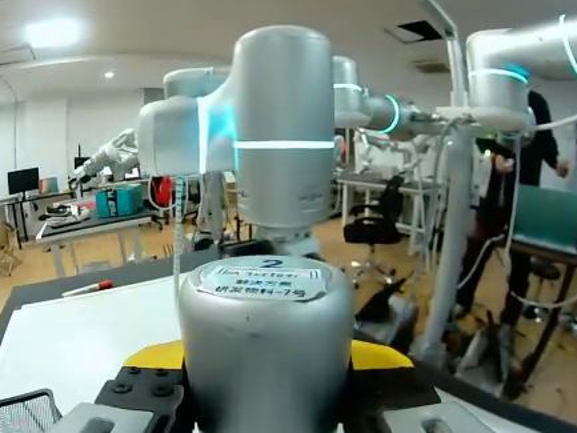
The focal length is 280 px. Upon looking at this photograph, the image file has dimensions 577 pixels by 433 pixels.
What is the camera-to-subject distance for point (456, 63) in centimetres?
76.2

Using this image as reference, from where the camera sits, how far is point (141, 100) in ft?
14.405

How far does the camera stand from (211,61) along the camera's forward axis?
12.702 feet

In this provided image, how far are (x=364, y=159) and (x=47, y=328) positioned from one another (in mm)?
3706

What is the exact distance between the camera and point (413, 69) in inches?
153.70

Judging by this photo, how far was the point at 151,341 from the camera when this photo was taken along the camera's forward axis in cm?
40.2

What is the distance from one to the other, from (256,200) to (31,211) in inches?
189.69

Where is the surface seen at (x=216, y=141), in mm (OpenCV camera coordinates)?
(-86, -90, 323)

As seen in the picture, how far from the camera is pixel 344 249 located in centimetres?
320.0

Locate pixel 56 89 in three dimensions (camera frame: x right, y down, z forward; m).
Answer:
(-3.874, -2.194, 3.198)

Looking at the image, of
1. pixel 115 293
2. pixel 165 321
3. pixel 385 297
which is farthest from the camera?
pixel 385 297

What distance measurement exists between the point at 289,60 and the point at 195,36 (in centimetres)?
362.7

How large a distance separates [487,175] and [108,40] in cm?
388.7

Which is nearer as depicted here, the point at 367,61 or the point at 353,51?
the point at 353,51

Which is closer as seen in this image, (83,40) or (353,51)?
(83,40)

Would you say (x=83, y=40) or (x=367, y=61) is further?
(x=367, y=61)

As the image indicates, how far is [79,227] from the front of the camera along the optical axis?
1202mm

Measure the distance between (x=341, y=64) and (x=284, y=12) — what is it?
2.593 meters

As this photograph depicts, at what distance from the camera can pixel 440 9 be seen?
0.623 meters

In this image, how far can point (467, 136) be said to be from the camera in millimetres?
786

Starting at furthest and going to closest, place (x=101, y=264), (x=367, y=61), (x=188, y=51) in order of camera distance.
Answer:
(x=367, y=61)
(x=188, y=51)
(x=101, y=264)

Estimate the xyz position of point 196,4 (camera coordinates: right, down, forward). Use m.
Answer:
(-0.884, -2.138, 2.129)

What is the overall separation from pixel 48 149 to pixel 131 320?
489.6 cm
